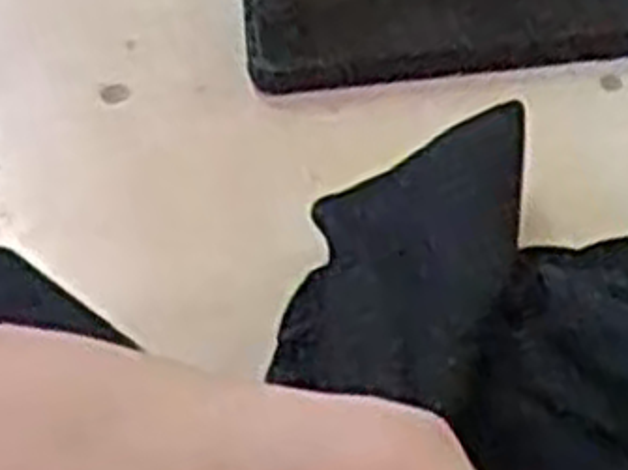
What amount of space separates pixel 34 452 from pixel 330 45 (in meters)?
0.37

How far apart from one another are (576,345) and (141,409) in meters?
0.15

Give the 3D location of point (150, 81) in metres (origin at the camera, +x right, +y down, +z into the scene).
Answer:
(-0.065, -0.061, 0.567)

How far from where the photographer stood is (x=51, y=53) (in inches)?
22.93

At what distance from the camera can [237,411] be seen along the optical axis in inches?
8.35

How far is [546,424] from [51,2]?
1.176 ft

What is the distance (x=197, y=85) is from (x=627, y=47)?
168mm

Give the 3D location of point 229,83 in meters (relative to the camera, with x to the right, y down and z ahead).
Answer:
(-0.033, -0.060, 0.562)

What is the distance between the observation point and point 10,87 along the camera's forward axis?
0.58 m

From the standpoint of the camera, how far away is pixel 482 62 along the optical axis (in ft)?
1.80

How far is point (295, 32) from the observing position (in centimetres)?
56.7

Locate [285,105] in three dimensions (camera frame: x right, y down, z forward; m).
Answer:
(-0.011, -0.050, 0.555)

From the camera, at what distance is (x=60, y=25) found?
59.1 cm

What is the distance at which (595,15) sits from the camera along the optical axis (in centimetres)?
55.6

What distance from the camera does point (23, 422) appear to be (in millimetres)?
216

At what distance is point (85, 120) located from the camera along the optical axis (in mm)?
556
